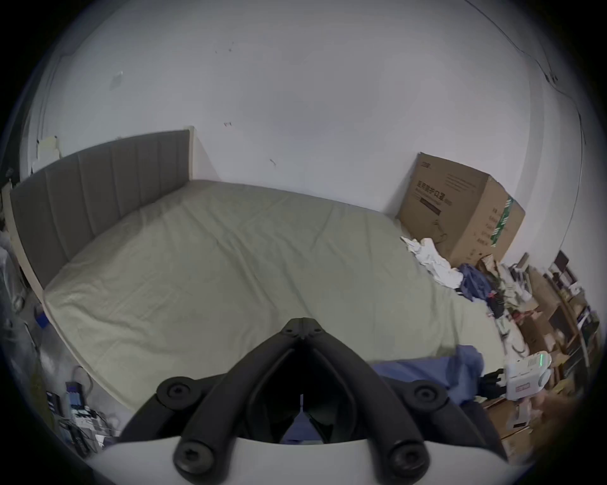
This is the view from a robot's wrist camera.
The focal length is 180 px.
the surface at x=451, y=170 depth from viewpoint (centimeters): 65.9
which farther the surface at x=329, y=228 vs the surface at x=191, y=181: surface at x=191, y=181
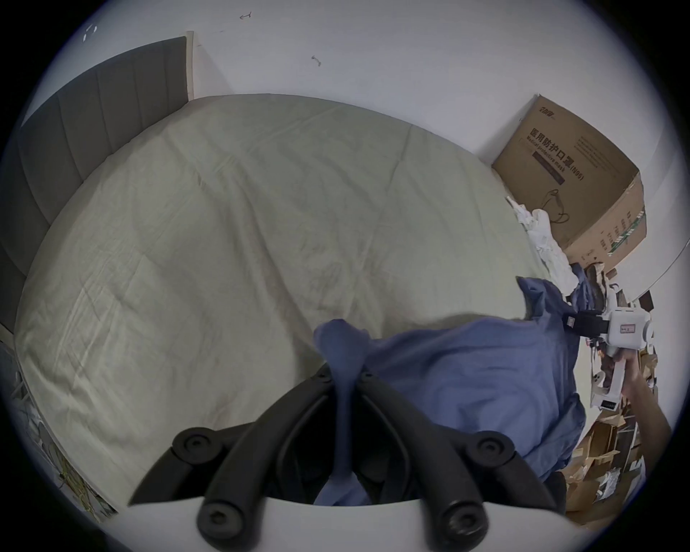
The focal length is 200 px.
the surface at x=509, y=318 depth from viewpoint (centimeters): 25.4
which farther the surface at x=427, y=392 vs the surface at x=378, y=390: surface at x=427, y=392
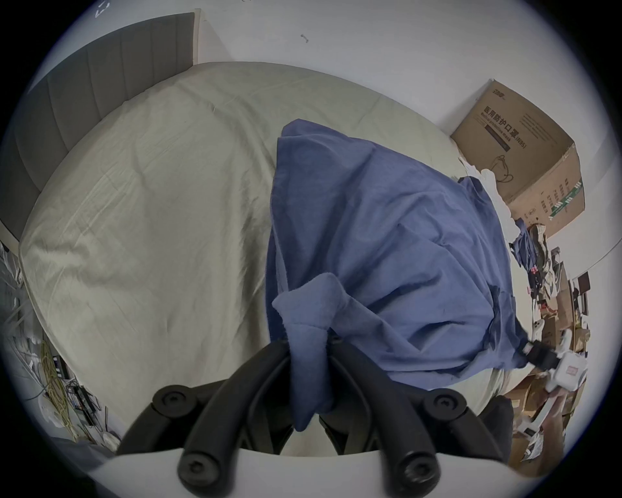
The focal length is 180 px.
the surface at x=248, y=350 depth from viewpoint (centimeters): 13.5
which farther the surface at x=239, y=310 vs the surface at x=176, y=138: surface at x=176, y=138
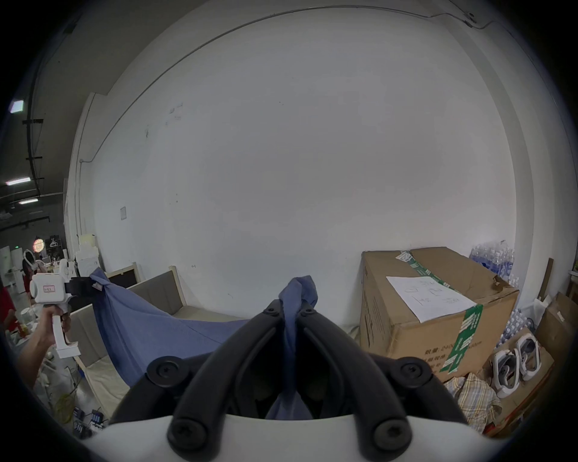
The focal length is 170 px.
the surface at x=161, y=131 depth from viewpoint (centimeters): 118.2
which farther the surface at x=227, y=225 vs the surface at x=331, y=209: surface at x=227, y=225
